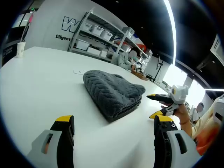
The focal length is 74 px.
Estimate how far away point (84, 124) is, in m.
0.125
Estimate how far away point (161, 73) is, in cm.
505.0
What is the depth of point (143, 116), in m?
0.233
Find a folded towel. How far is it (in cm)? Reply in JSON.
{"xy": [113, 93], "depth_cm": 19.3}
